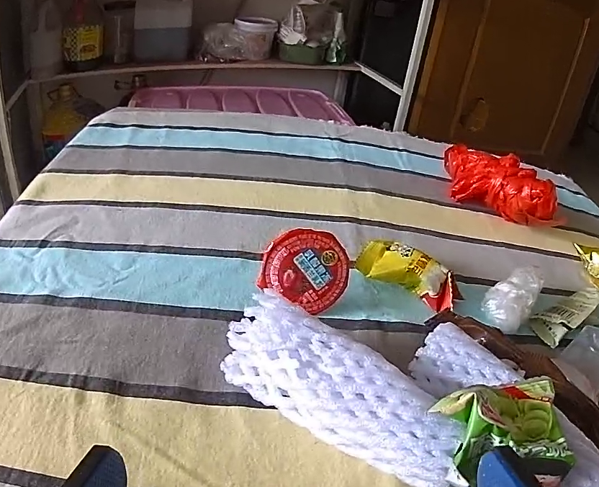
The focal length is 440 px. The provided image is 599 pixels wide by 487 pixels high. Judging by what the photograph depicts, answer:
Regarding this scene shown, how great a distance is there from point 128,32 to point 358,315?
113.3 centimetres

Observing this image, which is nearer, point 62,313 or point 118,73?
point 62,313

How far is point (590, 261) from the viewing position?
11.91 inches

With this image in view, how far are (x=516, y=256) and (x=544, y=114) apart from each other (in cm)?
141.9

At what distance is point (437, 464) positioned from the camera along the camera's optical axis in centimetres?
13.5

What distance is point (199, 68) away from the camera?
114.8 cm

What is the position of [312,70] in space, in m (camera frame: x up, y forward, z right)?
(0.541, 1.307, 0.040)

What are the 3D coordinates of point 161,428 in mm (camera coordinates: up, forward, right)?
(-75, 165, -58)

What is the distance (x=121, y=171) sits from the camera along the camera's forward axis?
34.0cm

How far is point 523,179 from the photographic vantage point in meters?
0.336

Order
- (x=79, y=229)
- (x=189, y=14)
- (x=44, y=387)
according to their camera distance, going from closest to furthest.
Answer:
(x=44, y=387), (x=79, y=229), (x=189, y=14)

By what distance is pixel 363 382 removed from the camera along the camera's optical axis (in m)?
0.157

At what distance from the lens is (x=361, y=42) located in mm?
1323

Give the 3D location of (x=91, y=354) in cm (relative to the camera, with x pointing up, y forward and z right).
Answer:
(-4.9, 19.0, -10.0)

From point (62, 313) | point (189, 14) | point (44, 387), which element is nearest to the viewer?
point (44, 387)

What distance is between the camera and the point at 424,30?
1000mm

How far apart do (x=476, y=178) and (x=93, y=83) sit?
112.7 cm

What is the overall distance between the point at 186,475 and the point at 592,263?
330 mm

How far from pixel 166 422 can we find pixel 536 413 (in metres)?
0.151

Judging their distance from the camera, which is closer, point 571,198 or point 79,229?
point 79,229

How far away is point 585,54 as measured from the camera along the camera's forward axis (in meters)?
1.290

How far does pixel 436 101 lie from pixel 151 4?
861mm

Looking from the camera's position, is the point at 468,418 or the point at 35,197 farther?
the point at 35,197
